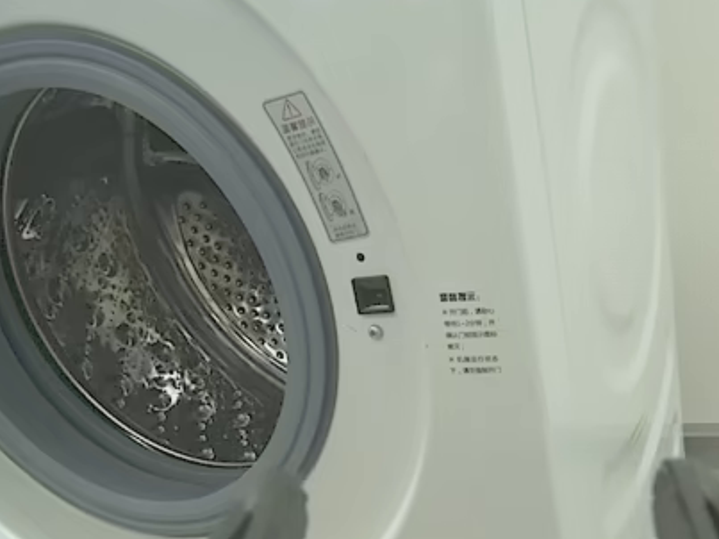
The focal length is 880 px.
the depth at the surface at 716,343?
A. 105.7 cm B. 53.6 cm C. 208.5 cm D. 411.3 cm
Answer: A.
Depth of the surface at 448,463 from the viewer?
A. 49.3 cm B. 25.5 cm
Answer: A.
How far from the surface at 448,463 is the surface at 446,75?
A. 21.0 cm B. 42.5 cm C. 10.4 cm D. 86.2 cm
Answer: A.
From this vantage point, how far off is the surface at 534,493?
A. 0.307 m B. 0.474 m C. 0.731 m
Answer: B.
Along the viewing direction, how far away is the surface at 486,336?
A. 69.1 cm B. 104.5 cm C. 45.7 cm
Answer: C.
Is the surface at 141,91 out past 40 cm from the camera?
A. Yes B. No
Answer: A.
